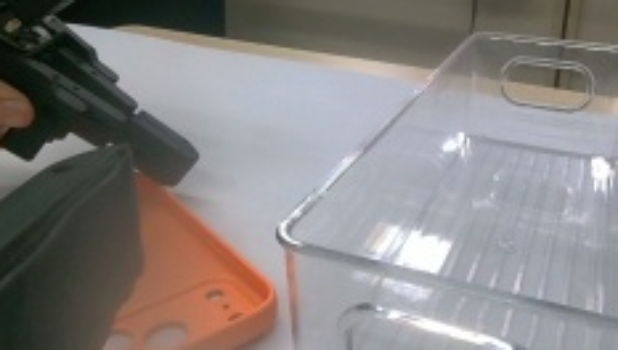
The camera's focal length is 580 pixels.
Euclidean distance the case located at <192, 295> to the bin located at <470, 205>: 15.2 cm.
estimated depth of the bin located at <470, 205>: 31.1 cm.
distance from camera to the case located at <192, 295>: 25.6 cm.
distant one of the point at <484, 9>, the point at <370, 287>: The point at <484, 9>.
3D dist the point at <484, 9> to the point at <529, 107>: 121.4 cm.
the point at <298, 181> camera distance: 34.6 cm.
